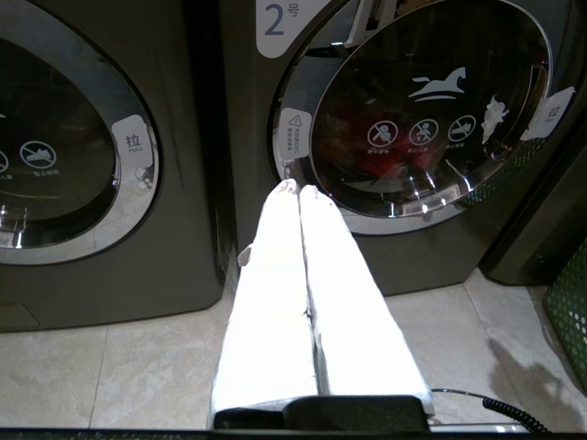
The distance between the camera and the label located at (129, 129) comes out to 64.8 cm.
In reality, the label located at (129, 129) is 5.4 cm wide.
